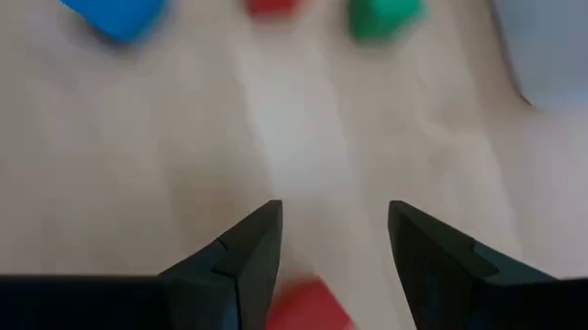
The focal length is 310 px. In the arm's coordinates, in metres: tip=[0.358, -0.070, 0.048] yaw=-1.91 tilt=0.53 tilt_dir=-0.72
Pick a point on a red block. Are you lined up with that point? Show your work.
Red block: pixel (306, 307)
Where the gripper would land: (302, 207)
Error right in the image ≈ -0.001 m
Error up in the image ≈ -0.044 m
Image right, in the arm's axes = (cos(yaw), sin(yaw)) = (cos(-1.91), sin(-1.91)) = (-0.333, -0.943)
Image up, in the arm's axes = (-sin(yaw), cos(yaw)) = (0.943, -0.333)
Move = error right * image right + error up * image up = -0.001 * (-0.333, -0.943) + (-0.044) * (0.943, -0.333) = (-0.041, 0.016) m
Goal = tip + move = (0.358, -0.070) + (-0.041, 0.016) = (0.317, -0.054) m
Length of the move = sqrt((-0.041)^2 + 0.016^2) = 0.044 m
Lined up (within 0.02 m)? 0.044 >= 0.02, so no
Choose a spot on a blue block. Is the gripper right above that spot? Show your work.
Blue block: pixel (112, 7)
Where the gripper would land: (302, 207)
Error right in the image ≈ -0.086 m
Error up in the image ≈ 0.082 m
Image right, in the arm's axes = (cos(yaw), sin(yaw)) = (cos(-1.91), sin(-1.91)) = (-0.333, -0.943)
Image up, in the arm's axes = (-sin(yaw), cos(yaw)) = (0.943, -0.333)
Move = error right * image right + error up * image up = -0.086 * (-0.333, -0.943) + 0.082 * (0.943, -0.333) = (0.106, 0.054) m
Goal = tip + move = (0.358, -0.070) + (0.106, 0.054) = (0.464, -0.016) m
Length of the move = sqrt(0.106^2 + 0.054^2) = 0.119 m
Lined up (within 0.02 m)? 0.119 >= 0.02, so no
